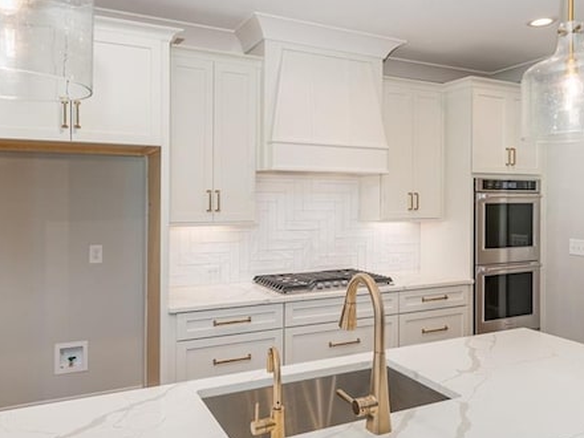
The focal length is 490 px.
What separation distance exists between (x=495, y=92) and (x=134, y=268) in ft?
9.28

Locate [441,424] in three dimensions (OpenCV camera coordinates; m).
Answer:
(0.39, 0.53, 1.31)

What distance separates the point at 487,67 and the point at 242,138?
91.0 inches

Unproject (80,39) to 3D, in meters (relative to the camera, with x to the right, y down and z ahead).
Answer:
(-0.45, -0.38, 1.03)

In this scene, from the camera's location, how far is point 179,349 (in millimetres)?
2671

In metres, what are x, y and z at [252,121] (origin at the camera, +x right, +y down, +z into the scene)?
(-0.24, -0.60, 3.02)

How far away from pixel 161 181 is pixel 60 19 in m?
1.69

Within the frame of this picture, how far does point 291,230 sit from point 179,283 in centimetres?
86

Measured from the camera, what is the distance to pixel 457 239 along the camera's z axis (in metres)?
3.66

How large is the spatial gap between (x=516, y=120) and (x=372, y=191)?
122 cm

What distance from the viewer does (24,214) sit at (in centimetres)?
294

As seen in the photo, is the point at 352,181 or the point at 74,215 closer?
the point at 74,215

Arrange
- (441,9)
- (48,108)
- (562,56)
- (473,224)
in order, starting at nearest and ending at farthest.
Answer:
(562,56)
(48,108)
(441,9)
(473,224)

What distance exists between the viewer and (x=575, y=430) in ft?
4.24

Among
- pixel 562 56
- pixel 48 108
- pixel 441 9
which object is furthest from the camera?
pixel 441 9

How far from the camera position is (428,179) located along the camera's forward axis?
3.66 meters

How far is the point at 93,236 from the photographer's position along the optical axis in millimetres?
3087

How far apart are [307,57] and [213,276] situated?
1539 mm

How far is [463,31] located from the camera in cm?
313

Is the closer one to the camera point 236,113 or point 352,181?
point 236,113

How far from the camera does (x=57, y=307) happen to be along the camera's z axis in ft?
9.94

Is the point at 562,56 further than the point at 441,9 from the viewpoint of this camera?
No

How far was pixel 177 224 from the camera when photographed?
2821 mm
